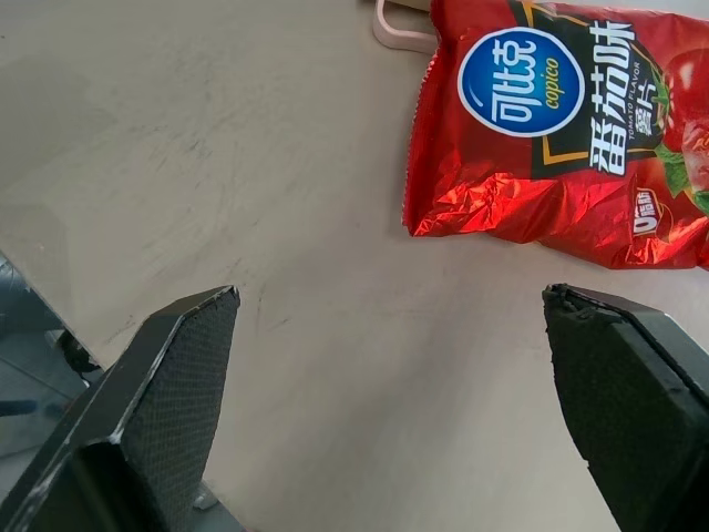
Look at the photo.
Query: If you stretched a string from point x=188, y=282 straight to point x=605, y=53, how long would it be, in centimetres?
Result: 20.6 centimetres
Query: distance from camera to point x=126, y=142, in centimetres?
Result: 19.5 centimetres
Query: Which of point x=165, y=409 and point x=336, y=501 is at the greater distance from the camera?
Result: Point x=336, y=501
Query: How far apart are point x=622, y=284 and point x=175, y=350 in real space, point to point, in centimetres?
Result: 19.4 centimetres
